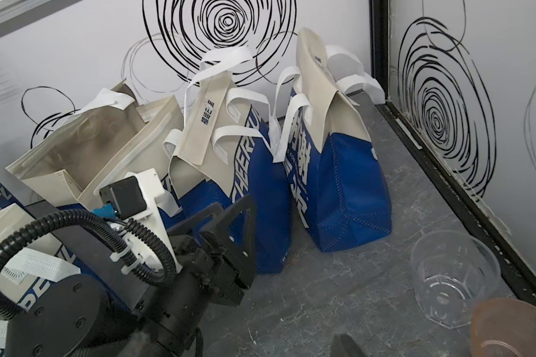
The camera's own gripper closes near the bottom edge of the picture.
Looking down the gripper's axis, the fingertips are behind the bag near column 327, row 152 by 0.301 meters.
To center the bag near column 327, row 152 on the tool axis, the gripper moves 0.105 meters to the right and 0.070 meters down.
